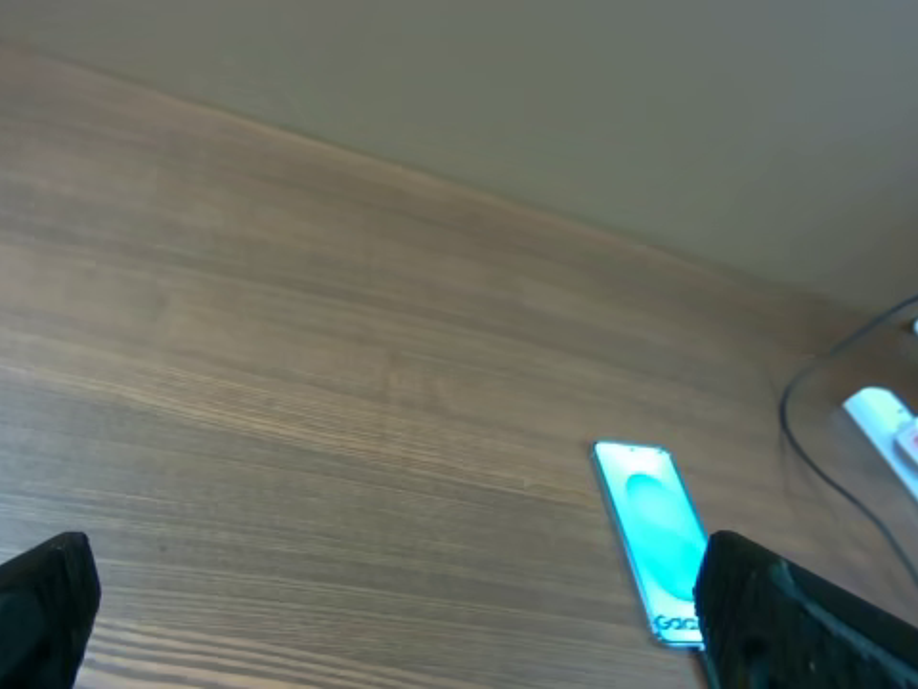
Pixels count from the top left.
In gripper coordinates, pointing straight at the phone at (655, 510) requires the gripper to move down.
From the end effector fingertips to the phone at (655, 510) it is 39 cm.
